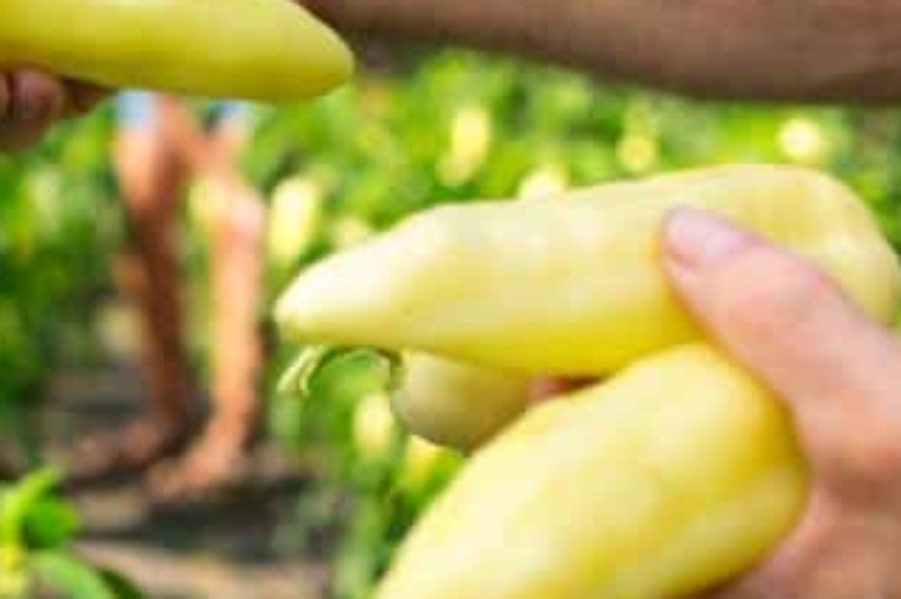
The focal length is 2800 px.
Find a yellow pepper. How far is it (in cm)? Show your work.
Position in the image: (574, 269)
Edge pixels: (275, 315), (874, 224)
Size in the image = √((874 − 275)² + (315 − 224)²) = 606 px
Real size ≈ 13.6 cm
Depth = focal length × real size ÷ size in the image = 2800 × 13.6 ÷ 606 = 62.8 cm
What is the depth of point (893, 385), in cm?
59.3
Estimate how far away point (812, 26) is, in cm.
92.6
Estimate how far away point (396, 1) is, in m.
0.88
